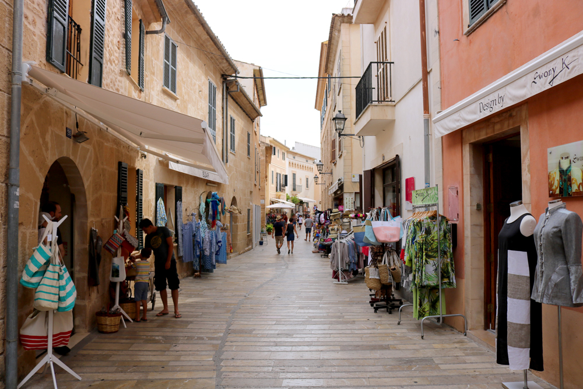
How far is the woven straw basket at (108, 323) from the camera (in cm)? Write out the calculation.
Endpoints: (95, 315), (121, 315)
True size ≈ 34.8 cm
Size in pixels = 121 - 95 = 26 px
Focal length ≈ 420 px
Depth = focal length · true size / size in pixels = 420 · 34.8 / 26 = 562.2 cm
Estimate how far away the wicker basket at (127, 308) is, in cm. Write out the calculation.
Endpoints: (133, 298), (133, 320)
True size ≈ 32.5 cm
Size in pixels = 320 - 298 = 22 px
Depth = focal length · true size / size in pixels = 420 · 32.5 / 22 = 620.5 cm
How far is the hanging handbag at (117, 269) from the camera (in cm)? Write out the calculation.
Endpoints: (117, 256), (117, 282)
True size ≈ 37.1 cm
Size in pixels = 282 - 256 = 26 px
Depth = focal length · true size / size in pixels = 420 · 37.1 / 26 = 599.3 cm
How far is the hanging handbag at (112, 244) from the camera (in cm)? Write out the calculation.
Endpoints: (120, 235), (107, 251)
True size ≈ 29.7 cm
Size in pixels = √((120 - 107)² + (251 - 235)²) = 21 px
Depth = focal length · true size / size in pixels = 420 · 29.7 / 21 = 594.0 cm
